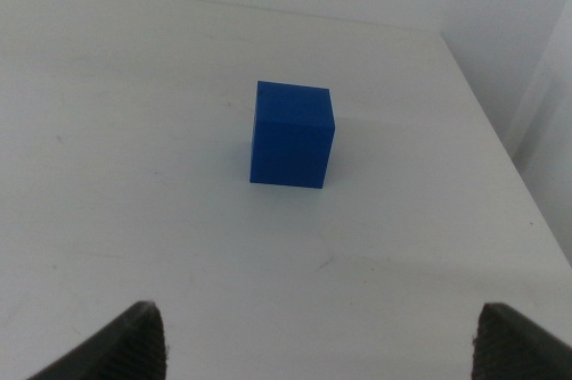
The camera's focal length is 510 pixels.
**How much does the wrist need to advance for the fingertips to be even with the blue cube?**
0.227 metres

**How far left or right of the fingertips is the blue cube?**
0.011 metres left

